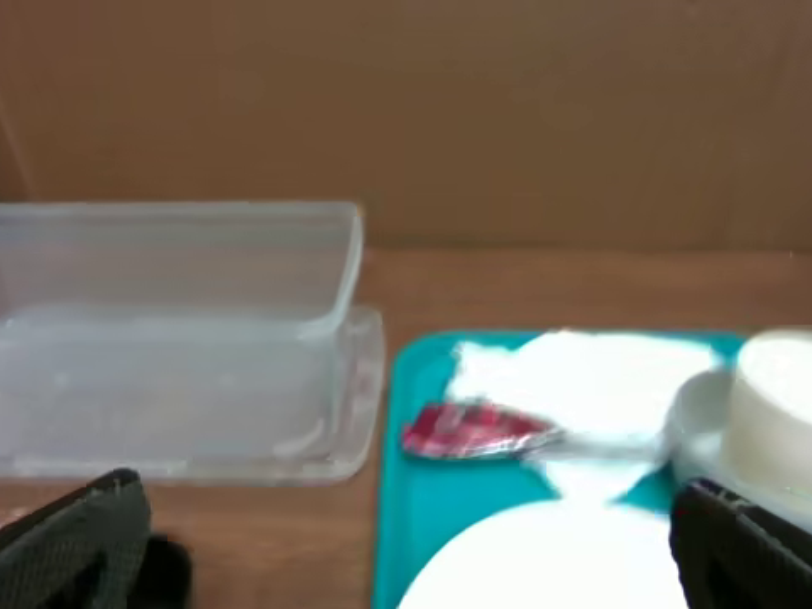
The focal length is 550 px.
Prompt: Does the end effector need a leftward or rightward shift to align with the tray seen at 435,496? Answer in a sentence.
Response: From the hand's current position, the tray seen at 435,496 is to the right.

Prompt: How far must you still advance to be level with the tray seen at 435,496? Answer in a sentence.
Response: The gripper's remaining advance to be level with the tray seen at 435,496 is 15.6 cm.

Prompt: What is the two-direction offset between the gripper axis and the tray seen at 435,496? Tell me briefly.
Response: It's 1.3 cm to the right and 15.6 cm down.

